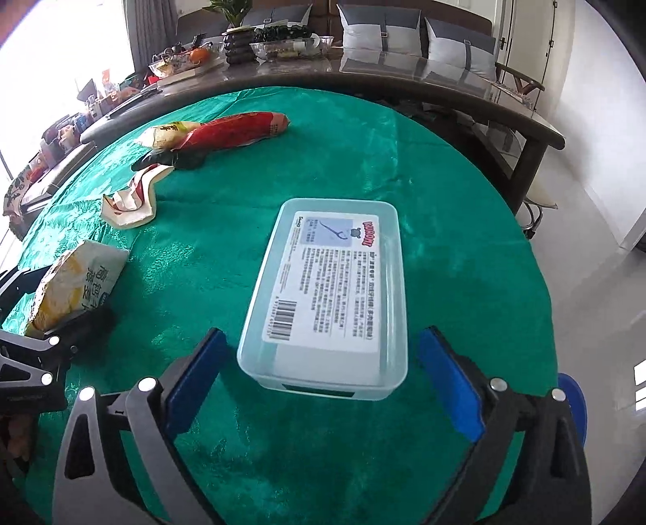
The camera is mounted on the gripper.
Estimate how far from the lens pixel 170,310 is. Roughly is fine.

That's 12 centimetres.

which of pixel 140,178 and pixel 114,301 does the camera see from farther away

The more distant is pixel 140,178.

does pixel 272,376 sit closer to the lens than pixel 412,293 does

Yes

